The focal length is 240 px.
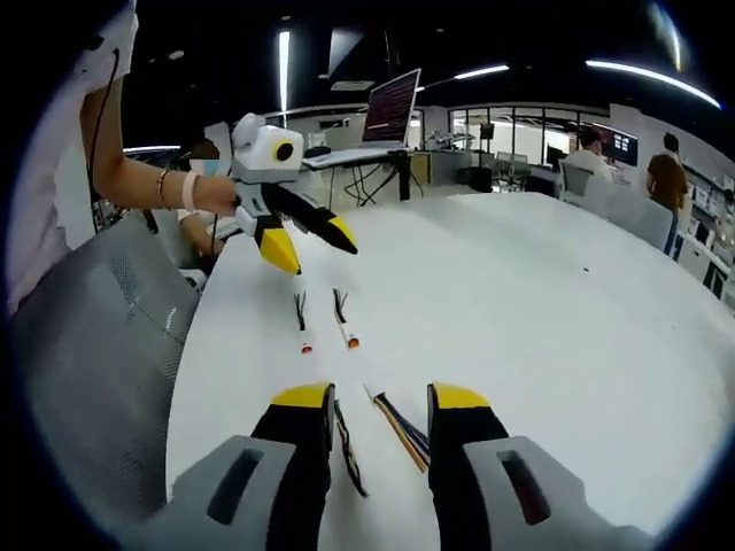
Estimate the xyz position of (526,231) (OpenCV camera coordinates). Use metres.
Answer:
(0.338, -0.106, 0.453)

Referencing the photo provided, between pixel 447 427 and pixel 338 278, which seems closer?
pixel 447 427

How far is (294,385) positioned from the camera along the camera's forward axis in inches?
7.16

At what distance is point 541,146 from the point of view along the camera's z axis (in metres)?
3.827

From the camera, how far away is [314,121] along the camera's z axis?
5030 millimetres

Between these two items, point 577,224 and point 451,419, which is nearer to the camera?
point 451,419

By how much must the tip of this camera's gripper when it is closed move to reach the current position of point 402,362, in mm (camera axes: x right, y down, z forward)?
(13, 16, 71)

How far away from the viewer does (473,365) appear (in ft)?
0.615

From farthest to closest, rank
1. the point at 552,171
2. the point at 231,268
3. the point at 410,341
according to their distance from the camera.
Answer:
the point at 552,171, the point at 231,268, the point at 410,341

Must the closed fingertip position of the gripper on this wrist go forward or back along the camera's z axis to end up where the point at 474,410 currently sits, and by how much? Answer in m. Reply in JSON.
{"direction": "back", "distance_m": 0.047}

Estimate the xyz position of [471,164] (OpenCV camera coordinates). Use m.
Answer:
(2.216, -2.608, 4.750)

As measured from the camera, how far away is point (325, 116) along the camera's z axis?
5.026 meters

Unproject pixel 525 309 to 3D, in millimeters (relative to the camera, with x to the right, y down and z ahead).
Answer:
(176, 35, 241)

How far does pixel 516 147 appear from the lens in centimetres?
443.2

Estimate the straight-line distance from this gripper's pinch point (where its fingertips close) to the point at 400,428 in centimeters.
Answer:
5.1

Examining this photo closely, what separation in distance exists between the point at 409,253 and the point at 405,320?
0.522 ft

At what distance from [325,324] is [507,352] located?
184 mm

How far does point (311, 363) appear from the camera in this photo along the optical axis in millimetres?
202

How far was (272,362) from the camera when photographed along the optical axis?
0.203 meters

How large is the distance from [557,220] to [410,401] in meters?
0.662

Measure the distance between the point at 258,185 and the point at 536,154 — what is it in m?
5.983

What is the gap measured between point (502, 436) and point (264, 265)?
0.397 metres

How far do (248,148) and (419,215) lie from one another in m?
0.419

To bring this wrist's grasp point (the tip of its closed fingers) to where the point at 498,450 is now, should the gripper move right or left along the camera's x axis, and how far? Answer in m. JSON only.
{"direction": "right", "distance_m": 0.027}

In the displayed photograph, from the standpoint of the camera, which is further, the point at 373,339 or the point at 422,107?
the point at 422,107

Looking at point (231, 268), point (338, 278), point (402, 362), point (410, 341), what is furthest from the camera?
point (231, 268)

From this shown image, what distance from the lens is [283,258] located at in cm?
21.6
